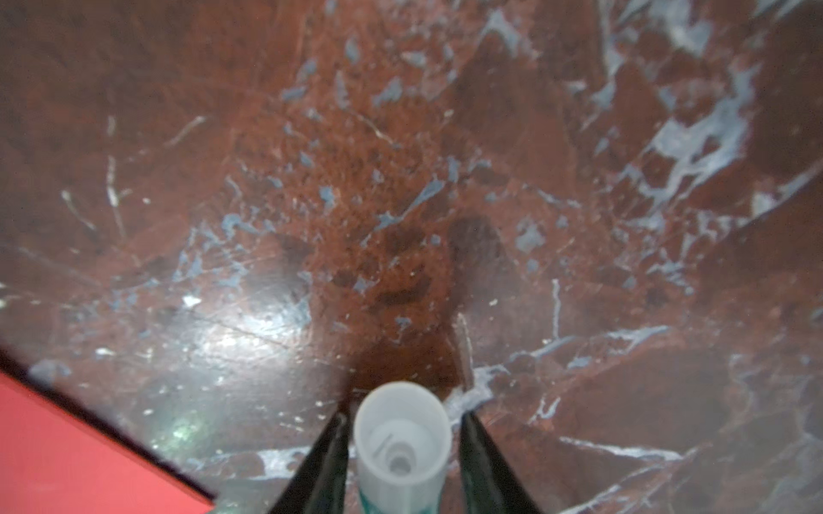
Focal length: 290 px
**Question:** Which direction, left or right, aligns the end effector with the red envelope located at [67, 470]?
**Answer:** left

